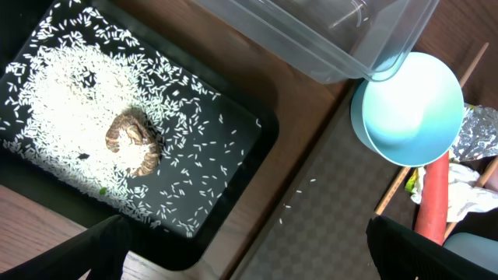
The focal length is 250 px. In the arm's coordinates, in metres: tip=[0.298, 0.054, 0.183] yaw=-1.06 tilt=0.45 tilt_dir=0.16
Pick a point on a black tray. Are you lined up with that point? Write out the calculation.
Black tray: pixel (233, 98)
Where the gripper would land: (221, 164)
Offset right in the picture ≈ 0.012 m
Offset up in the picture ≈ 0.073 m
Picture right, in the arm's axes = (cos(yaw), sin(yaw)) = (cos(-1.06), sin(-1.06)) = (0.489, -0.872)
Picture up, in the arm's axes = (-sin(yaw), cos(yaw)) = (0.872, 0.489)
Move = offset right × picture right + offset up × picture up = 0.012 × (0.489, -0.872) + 0.073 × (0.872, 0.489) = (0.070, 0.025) m
New position = tip + move = (0.298, 0.054) + (0.070, 0.025) = (0.368, 0.079) m
Distance to move = √(0.070² + 0.025²) = 0.074 m
Lined up (within 0.02 m)? 0.074 ≥ 0.02, so no
